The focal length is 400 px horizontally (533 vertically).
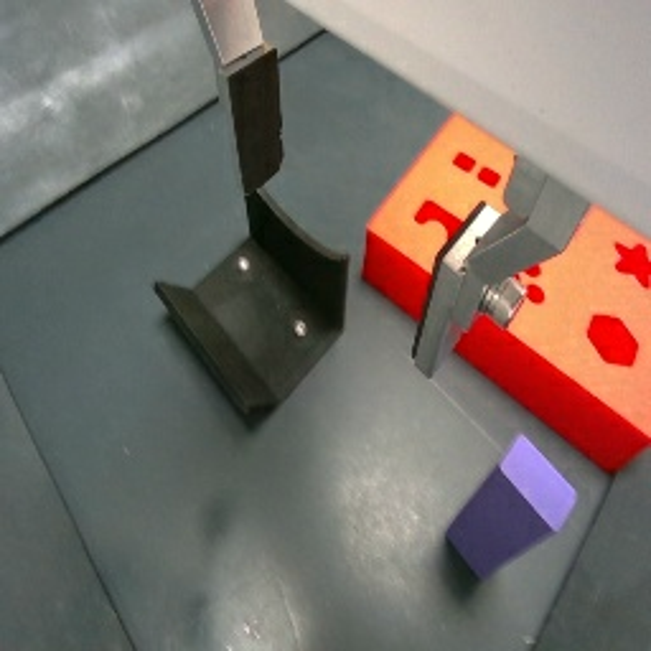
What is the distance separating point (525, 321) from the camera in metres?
0.293

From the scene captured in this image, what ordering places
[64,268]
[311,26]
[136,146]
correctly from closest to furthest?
[64,268] → [136,146] → [311,26]

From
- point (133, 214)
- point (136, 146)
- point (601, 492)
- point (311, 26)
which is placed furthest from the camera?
point (311, 26)

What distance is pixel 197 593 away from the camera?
10.21 inches

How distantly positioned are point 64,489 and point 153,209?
22.0 centimetres

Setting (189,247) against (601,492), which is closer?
(601,492)

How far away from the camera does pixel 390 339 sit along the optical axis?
0.345m

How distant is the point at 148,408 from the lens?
31.5 cm

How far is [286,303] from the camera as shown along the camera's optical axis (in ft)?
1.155

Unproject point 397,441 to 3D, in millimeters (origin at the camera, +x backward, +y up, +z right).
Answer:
(-305, -67, 61)

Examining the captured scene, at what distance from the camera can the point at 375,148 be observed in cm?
45.7

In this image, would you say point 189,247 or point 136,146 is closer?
point 189,247

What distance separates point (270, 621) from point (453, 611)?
0.119 meters

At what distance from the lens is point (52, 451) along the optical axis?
300 mm

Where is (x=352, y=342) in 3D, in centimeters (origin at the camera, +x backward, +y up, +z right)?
(-34.3, -1.1, 2.9)

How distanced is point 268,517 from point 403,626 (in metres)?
0.103

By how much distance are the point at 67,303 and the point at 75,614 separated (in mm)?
209

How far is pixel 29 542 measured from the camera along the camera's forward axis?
24.5 centimetres

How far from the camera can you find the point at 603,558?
0.252 meters

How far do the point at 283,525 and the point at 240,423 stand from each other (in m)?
0.068

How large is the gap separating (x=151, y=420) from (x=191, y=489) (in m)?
0.056

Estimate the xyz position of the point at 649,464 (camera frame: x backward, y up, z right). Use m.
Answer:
(-0.277, -0.074, 0.234)

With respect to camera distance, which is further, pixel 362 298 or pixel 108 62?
pixel 108 62
